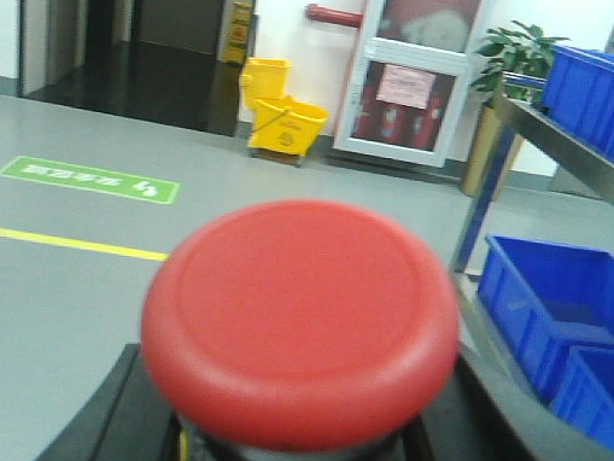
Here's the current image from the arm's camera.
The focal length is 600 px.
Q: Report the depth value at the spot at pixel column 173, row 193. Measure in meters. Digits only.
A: 2.861
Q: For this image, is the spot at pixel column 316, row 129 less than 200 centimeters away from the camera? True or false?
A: false
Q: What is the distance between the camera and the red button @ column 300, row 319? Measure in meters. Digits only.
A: 0.078
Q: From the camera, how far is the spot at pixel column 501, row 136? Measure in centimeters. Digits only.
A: 158.8
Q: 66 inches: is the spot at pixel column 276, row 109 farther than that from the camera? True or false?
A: true
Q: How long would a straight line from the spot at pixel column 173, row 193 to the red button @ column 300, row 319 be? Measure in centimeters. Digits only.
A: 286.4
